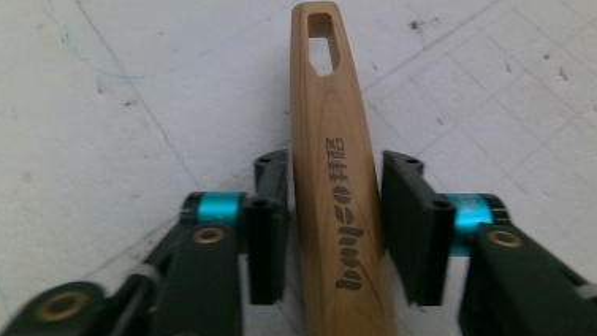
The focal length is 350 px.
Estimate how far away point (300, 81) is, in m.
0.091
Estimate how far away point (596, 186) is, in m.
0.117
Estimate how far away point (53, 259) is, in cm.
10.9
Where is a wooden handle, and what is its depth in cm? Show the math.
Location: (346, 263)
Edges: (295, 183), (374, 174)
Size in the image = sqrt((374 - 295)**2 + (183 - 174)**2) = 80 px
Real size ~ 1.9 cm
Distance from the camera = focal length * real size / size in the image = 350 * 1.9 / 80 = 8.3 cm
